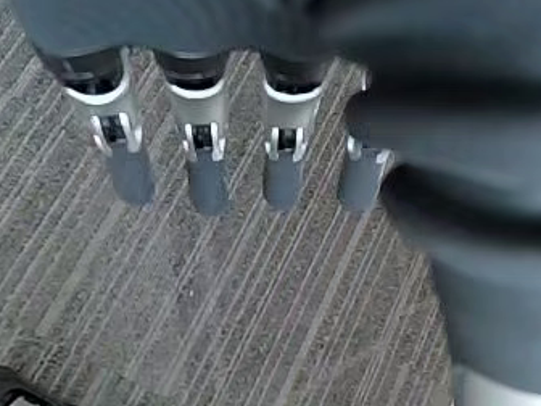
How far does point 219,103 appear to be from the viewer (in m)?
0.146

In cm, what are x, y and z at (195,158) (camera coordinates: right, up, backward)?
(-2.4, 1.3, -16.4)

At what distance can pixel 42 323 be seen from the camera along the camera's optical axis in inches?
21.94

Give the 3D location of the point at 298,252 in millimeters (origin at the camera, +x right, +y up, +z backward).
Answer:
(38, -70, -701)

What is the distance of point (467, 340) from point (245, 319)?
60.3cm

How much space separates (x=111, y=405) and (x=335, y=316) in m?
0.321

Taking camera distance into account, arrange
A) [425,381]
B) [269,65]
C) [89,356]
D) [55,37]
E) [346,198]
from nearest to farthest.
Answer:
[55,37] → [269,65] → [346,198] → [89,356] → [425,381]

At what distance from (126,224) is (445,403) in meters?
0.535

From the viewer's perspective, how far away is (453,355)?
64mm

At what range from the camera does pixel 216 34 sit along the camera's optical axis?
0.076 m

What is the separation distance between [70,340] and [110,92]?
0.506 meters

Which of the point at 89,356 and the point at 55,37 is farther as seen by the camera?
the point at 89,356

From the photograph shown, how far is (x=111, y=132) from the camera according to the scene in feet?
0.493

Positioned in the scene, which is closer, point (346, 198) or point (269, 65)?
point (269, 65)

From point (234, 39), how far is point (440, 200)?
3.8 cm

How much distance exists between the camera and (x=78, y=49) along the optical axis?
0.277ft

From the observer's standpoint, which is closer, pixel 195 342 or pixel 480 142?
pixel 480 142

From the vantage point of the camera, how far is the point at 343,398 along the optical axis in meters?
0.662

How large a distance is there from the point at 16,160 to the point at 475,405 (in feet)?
2.077

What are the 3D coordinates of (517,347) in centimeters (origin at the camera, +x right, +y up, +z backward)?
(2.8, -1.6, -5.4)

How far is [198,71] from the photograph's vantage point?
127mm

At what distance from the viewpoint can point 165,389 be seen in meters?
0.581

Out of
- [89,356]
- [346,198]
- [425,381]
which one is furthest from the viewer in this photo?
[425,381]
